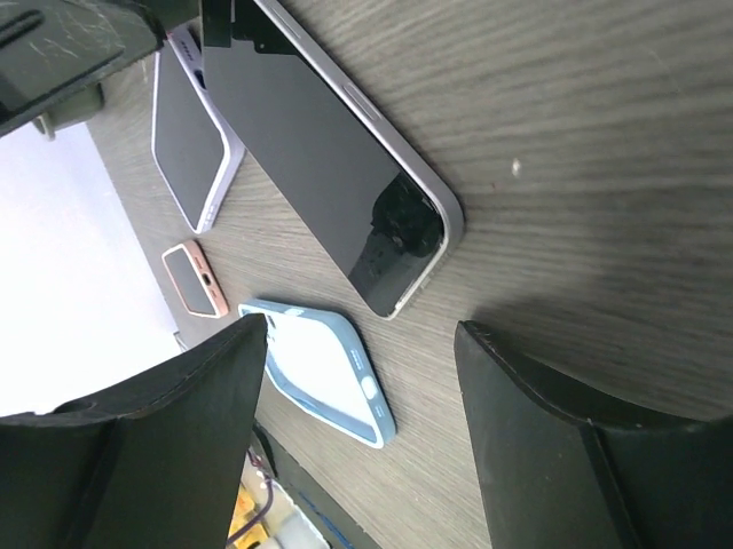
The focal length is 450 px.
<question>Is the surface at (222, 24) or the surface at (113, 380) the nearer one?</question>
<answer>The surface at (222, 24).</answer>
<question>What's the depth to the surface at (623, 92)?</question>
<answer>Approximately 84 mm.</answer>
<question>Need to know the nearer one: the surface at (187, 317) or the surface at (548, 317).</question>
<answer>The surface at (548, 317).</answer>
